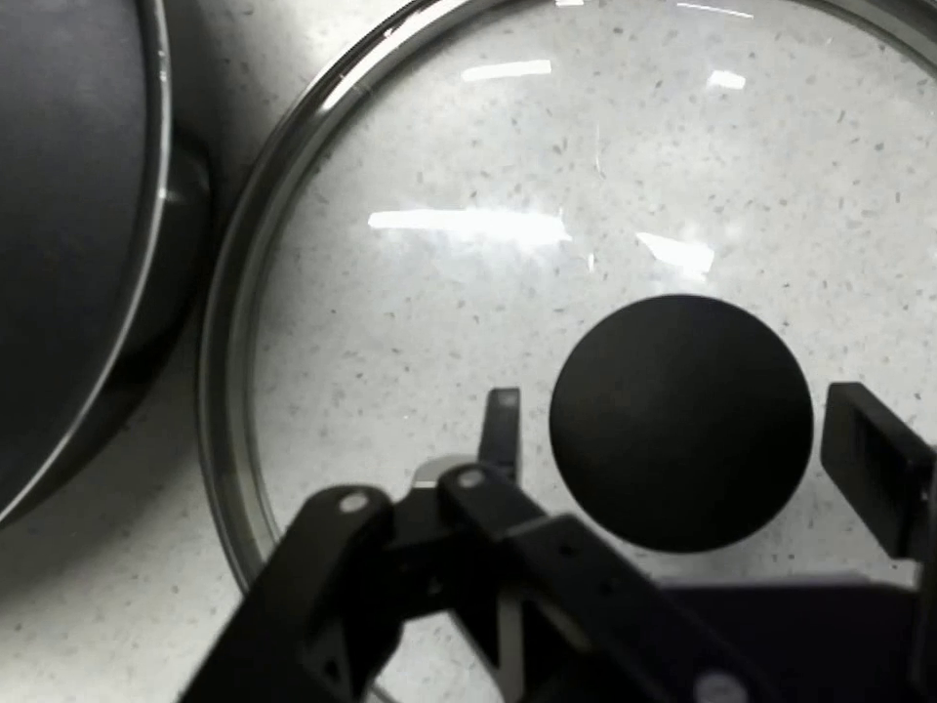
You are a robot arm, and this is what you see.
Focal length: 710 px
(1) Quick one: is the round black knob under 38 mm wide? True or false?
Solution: False
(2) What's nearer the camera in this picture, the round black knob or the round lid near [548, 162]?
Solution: The round black knob
